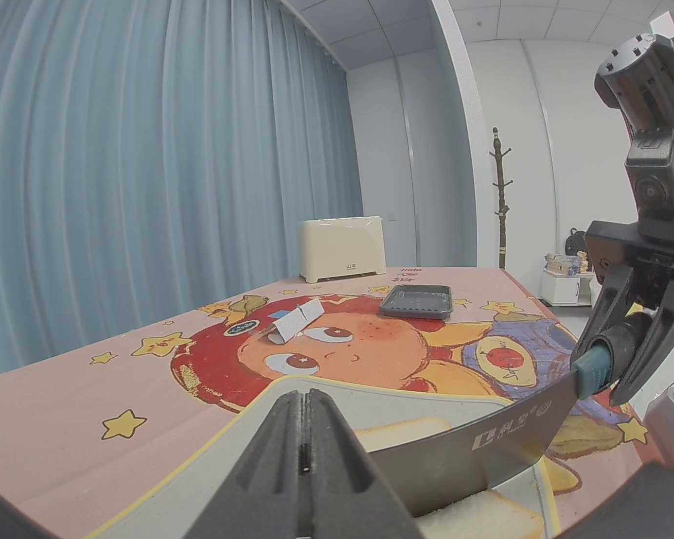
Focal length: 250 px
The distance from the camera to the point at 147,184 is 29.4 in.
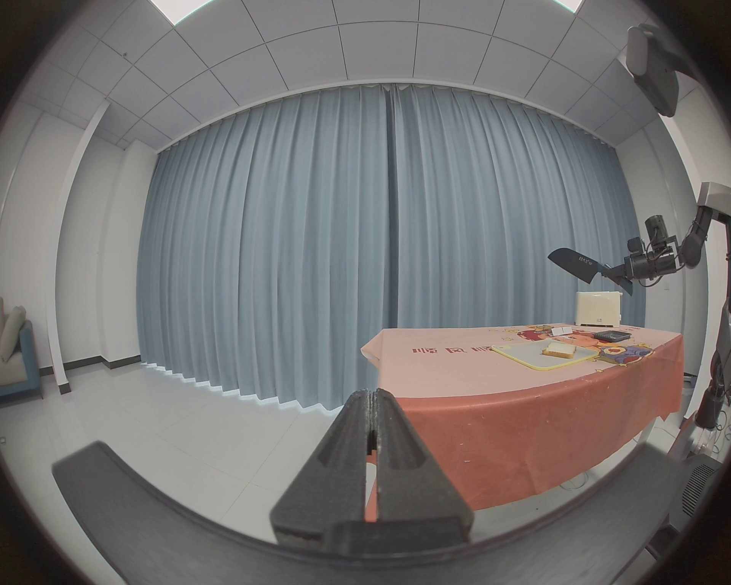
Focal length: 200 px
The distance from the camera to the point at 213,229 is 57.3 in.
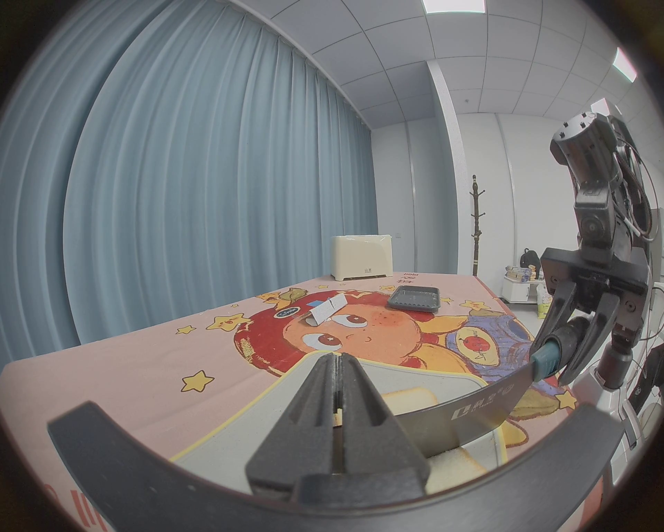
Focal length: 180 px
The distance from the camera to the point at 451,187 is 59.1 in.
